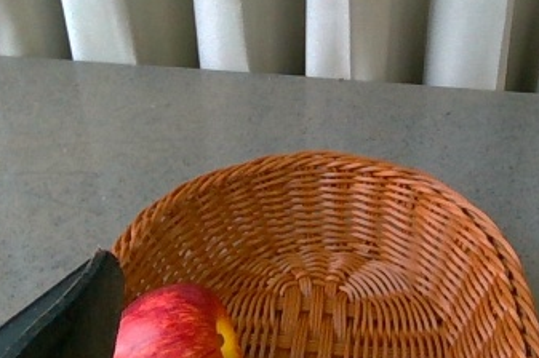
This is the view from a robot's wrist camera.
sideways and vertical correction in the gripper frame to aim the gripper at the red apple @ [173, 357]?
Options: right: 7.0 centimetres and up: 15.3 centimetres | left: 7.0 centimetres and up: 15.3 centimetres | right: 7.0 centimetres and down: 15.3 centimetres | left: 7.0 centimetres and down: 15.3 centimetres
left: 7.0 centimetres and down: 15.3 centimetres
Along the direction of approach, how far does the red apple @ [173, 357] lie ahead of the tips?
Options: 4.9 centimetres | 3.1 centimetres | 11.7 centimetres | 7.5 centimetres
11.7 centimetres
